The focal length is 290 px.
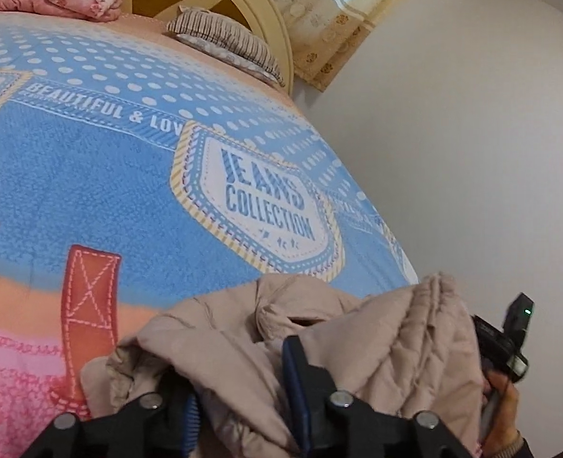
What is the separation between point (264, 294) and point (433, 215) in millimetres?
1504

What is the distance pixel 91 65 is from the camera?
43.7cm

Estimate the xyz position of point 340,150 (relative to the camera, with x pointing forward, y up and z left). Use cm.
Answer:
(214.8, 60.6, -45.4)

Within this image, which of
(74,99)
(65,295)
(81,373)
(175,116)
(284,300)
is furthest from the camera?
(175,116)

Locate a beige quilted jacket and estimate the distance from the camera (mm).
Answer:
(371, 341), 123 mm

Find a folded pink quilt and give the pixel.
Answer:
(56, 2)

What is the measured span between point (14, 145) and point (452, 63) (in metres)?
2.10

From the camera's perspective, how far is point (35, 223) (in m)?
0.18

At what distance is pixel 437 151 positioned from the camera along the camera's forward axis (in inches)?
59.26

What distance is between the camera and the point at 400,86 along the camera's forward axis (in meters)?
1.75

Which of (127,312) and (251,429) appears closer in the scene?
(251,429)

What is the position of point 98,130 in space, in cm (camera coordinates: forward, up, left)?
(31.6, 14.1, 23.4)

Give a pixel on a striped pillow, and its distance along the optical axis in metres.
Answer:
(223,40), 1.123 metres

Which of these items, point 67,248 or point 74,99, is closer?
point 67,248

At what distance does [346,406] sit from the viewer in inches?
2.72

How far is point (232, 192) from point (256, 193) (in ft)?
0.17

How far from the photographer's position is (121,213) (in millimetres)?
256

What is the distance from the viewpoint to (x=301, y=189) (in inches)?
23.15

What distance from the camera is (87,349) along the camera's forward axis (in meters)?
0.15

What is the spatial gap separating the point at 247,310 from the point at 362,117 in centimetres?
209.1
